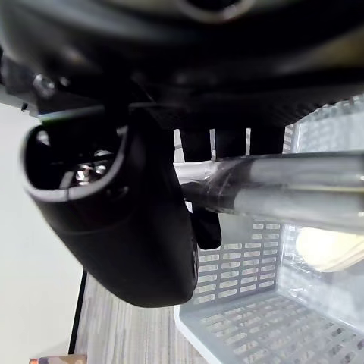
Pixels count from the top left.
Operator: distance camera pixel column 292, row 166
A rough figure will do.
Robot: 3 inches.
Operator: I need to know which of pixel column 313, row 193 and pixel column 109, row 300 is farther from the camera.
Robot: Pixel column 109, row 300.
Operator: Find the distance between pixel column 204, row 283 and the camera. A rough figure will do.
Robot: 11 inches.
Operator: Which lies at a shorter distance from the camera: the bar near column 298, row 189 or pixel column 351, row 329?
Robot: The bar near column 298, row 189.
Operator: I need the actual distance from pixel column 109, row 300 to the bar near column 298, row 189, not the on-screen one. A rough figure will do.
Robot: 71 inches.
Operator: What's the camera depth reading for pixel column 129, row 265? A rough figure will do.
Robot: 3 inches.
Operator: Pixel column 204, row 283 from pixel column 351, row 329, distance? A rough figure will do.
Robot: 7 inches.
Operator: How far away from the viewer does pixel column 295, row 353 sit? A rough figure will do.
Robot: 9 inches.
